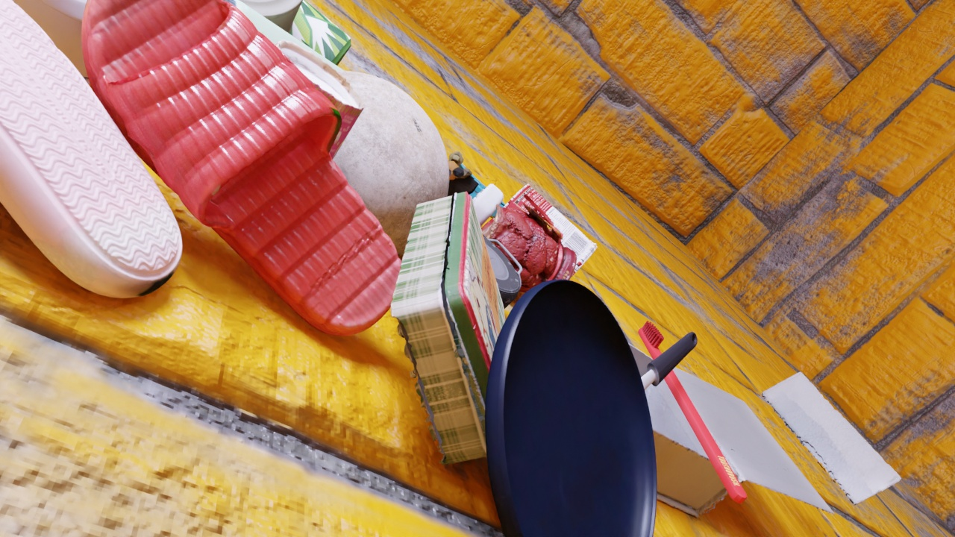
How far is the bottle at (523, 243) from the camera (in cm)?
74.7
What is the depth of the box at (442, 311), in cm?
46.9
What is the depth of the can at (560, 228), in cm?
85.7
